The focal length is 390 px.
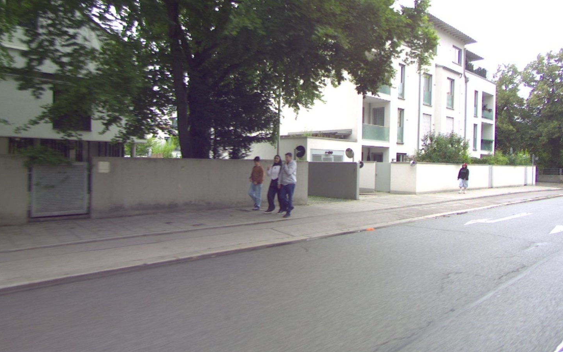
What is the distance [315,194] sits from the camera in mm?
18147

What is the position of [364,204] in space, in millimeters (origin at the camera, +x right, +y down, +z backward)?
(3078, 1028, -14833)

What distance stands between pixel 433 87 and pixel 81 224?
2719 cm

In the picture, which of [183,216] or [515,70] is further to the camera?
[515,70]

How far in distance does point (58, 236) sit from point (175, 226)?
235cm

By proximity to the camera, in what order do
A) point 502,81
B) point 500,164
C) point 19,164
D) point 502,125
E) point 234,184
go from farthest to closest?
point 502,81
point 502,125
point 500,164
point 234,184
point 19,164

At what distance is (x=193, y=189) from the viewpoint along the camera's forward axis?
1101 centimetres

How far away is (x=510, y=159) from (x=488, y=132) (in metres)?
8.45

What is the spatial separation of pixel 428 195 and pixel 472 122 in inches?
736

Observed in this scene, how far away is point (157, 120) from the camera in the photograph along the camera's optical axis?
11.0 metres

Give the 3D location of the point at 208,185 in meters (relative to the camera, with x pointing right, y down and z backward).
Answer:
(-2.18, 0.26, -11.37)

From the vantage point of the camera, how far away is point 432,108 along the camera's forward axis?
2924 centimetres

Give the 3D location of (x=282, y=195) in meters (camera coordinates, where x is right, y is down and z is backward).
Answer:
(0.00, 0.53, -10.98)

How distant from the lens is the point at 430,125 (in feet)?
95.6

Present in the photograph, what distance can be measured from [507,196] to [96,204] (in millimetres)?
20293

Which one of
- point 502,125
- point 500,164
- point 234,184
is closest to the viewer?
point 234,184

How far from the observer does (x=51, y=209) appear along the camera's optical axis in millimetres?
8536

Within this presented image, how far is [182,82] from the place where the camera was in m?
11.8

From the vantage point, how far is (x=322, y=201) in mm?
15628

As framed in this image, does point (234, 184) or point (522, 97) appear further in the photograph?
point (522, 97)

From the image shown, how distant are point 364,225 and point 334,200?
5.34 meters

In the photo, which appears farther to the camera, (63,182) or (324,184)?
(324,184)

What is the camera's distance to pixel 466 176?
22.5 metres
